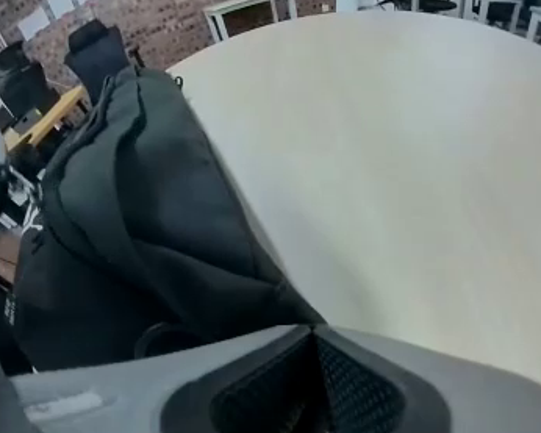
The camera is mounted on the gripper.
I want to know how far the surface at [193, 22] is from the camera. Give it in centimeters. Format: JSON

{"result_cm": 213.4}

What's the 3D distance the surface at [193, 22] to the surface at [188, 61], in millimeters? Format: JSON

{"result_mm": 2427}

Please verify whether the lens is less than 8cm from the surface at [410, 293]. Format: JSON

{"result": false}

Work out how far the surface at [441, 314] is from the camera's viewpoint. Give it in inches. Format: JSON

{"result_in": 4.2}

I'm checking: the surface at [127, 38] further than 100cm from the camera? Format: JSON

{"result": true}

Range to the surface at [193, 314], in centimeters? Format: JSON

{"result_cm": 11.5}

